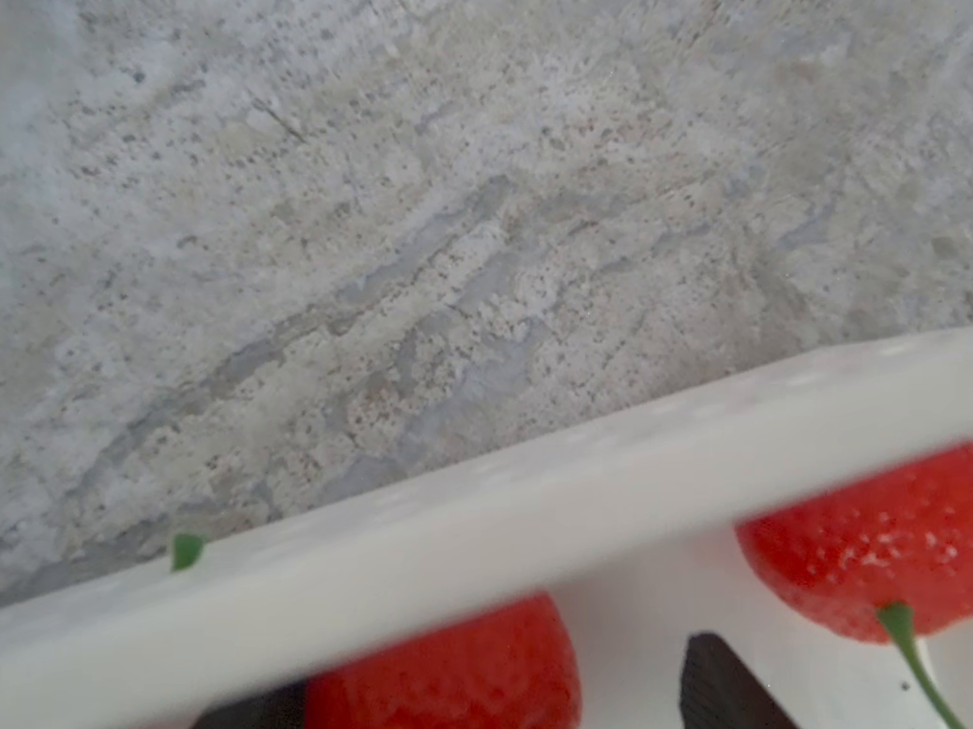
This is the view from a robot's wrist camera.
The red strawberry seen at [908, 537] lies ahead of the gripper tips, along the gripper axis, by 0.005 metres.
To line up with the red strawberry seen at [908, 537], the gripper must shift right.
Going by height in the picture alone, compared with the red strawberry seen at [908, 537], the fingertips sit lower.
